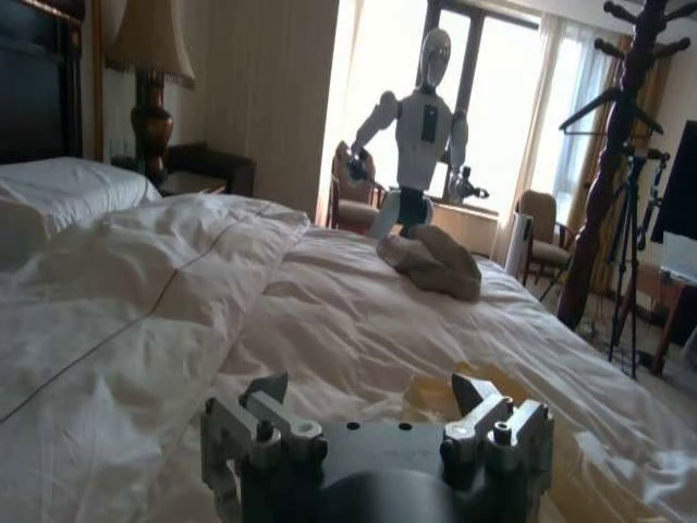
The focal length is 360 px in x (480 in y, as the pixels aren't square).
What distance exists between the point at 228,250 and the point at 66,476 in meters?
0.653

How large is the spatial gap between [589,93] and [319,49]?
136.27 inches

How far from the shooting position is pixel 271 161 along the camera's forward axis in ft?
11.164

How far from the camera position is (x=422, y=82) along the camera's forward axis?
6.406ft

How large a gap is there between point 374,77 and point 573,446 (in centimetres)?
429.3

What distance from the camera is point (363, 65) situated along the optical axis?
4.334m

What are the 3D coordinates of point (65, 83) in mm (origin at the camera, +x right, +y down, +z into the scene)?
(-1255, -592, 1531)

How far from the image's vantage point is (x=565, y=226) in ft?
15.142

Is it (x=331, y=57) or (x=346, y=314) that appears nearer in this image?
(x=346, y=314)

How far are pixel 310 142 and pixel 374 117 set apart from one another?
1605 mm

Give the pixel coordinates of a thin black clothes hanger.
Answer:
[598, 101]

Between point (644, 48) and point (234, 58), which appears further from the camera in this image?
point (234, 58)

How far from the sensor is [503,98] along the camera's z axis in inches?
179.67

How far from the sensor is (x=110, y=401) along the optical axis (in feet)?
1.614

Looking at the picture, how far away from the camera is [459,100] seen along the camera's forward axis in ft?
14.919

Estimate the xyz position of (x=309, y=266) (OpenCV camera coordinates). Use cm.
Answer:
(-15.0, 0.4, 121.5)

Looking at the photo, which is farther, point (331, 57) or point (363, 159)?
point (331, 57)

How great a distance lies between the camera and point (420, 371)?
2.648ft
